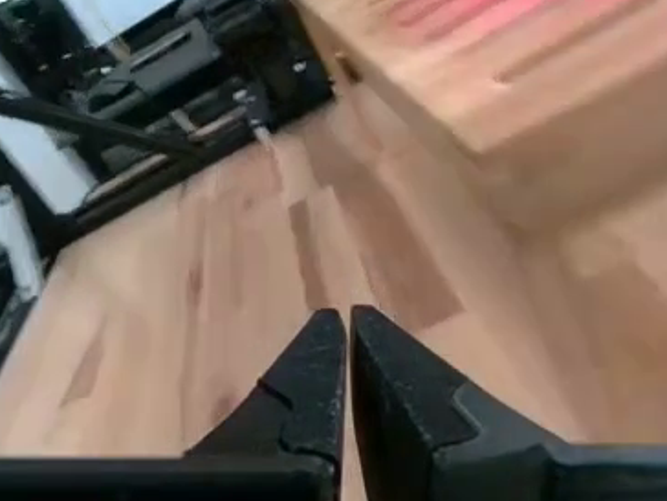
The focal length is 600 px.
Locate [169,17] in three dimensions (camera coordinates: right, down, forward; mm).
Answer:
(-921, -1304, 3225)

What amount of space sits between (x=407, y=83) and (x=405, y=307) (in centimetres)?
21.8

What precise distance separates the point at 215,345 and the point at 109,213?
418 millimetres

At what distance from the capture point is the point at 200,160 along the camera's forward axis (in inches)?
29.19

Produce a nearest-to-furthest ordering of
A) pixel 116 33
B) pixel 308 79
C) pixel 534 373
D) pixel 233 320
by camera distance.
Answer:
pixel 534 373 → pixel 233 320 → pixel 308 79 → pixel 116 33

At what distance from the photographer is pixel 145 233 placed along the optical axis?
2.166ft

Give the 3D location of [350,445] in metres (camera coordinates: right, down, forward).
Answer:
(0.008, 0.092, 0.287)

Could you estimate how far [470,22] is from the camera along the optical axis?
16.7 cm

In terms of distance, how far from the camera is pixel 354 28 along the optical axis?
224 millimetres

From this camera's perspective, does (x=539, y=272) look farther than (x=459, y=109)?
Yes

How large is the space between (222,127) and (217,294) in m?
0.379

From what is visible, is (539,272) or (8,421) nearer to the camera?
(539,272)

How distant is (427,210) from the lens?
0.428 meters

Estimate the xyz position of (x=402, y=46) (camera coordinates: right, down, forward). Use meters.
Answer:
(0.020, -0.061, 0.178)

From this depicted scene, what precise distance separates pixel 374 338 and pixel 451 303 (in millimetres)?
258

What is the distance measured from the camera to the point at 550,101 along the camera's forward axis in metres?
0.111

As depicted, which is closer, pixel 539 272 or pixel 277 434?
pixel 277 434

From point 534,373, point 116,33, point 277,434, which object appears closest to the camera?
point 277,434

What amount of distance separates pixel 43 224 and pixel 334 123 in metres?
0.404

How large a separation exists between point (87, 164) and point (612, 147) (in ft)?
12.187

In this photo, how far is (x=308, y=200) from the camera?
52.8 cm

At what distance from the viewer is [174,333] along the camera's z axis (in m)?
0.455

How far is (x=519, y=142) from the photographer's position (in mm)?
109
